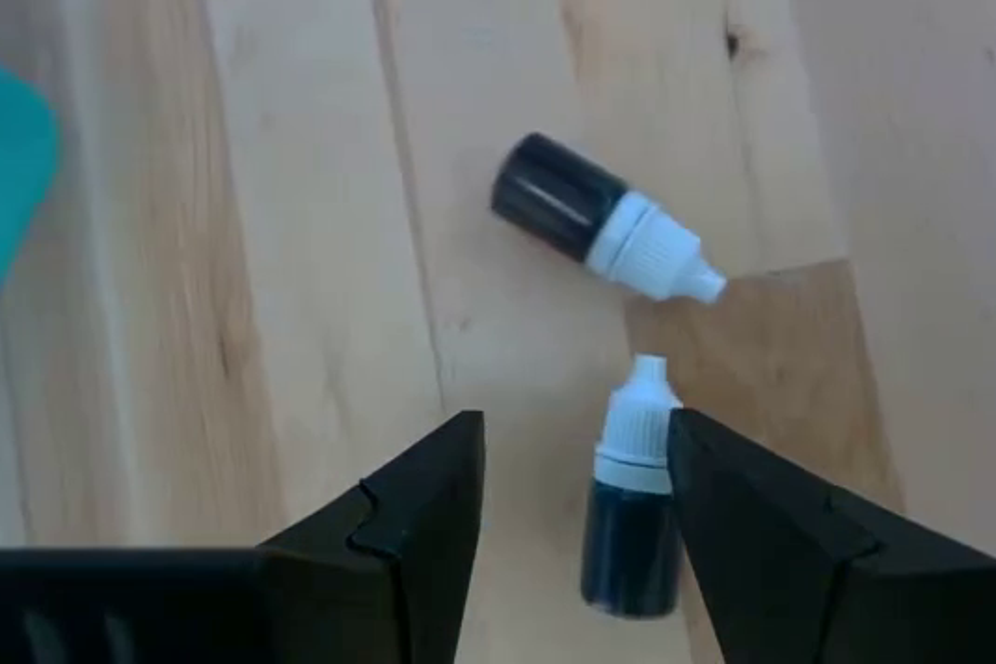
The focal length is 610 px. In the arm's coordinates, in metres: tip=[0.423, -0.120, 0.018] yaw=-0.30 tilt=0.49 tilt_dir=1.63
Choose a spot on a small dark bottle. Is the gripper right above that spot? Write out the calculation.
Small dark bottle: at (630, 534)
Going straight down, the gripper lands at: (590, 434)
Error right in the picture ≈ 0.008 m
Error up in the picture ≈ -0.017 m
Picture right, in the arm's axes = (cos(yaw), sin(yaw)) = (cos(-0.30), sin(-0.30)) = (0.955, -0.296)
Picture up, in the arm's axes = (-sin(yaw), cos(yaw)) = (0.296, 0.955)
Move = error right * picture right + error up * picture up = 0.008 * (0.955, -0.296) + (-0.017) * (0.296, 0.955) = (0.003, -0.019) m
Goal = tip + move = (0.423, -0.120) + (0.003, -0.019) = (0.426, -0.139) m
Distance to move = sqrt(0.003^2 + (-0.019)^2) = 0.019 m
Lined up (within 0.02 m)? 0.019 < 0.02, so yes
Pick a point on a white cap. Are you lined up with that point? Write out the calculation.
White cap: at (630, 451)
Going straight down, the gripper lands at: (590, 434)
Error right in the picture ≈ 0.009 m
Error up in the picture ≈ -0.001 m
Picture right, in the arm's axes = (cos(yaw), sin(yaw)) = (cos(-0.30), sin(-0.30)) = (0.955, -0.296)
Picture up, in the arm's axes = (-sin(yaw), cos(yaw)) = (0.296, 0.955)
Move = error right * picture right + error up * picture up = 0.009 * (0.955, -0.296) + (-0.001) * (0.296, 0.955) = (0.008, -0.004) m
Goal = tip + move = (0.423, -0.120) + (0.008, -0.004) = (0.431, -0.124) m
Distance to move = sqrt(0.008^2 + (-0.004)^2) = 0.009 m
Lined up (within 0.02 m)? 0.009 < 0.02, so yes
